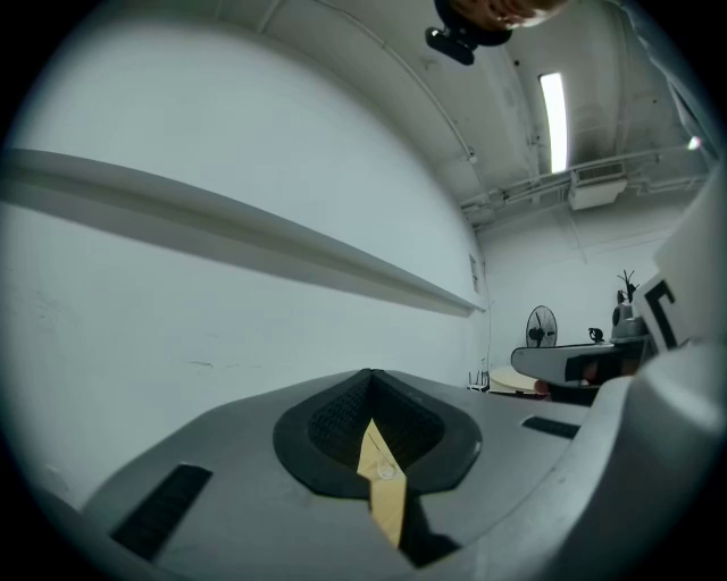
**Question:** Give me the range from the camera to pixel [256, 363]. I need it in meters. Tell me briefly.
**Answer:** 0.51m.

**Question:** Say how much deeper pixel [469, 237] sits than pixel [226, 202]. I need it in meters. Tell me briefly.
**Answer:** It's 1.91m farther away.

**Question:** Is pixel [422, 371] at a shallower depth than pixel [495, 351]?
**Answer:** yes

